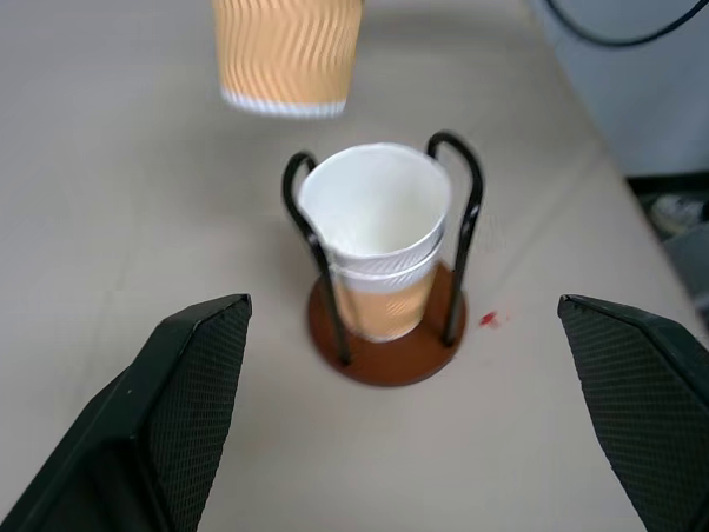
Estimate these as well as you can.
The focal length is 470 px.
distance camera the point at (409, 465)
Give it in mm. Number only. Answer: 255
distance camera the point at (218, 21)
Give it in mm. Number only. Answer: 181
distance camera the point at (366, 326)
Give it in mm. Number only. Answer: 265
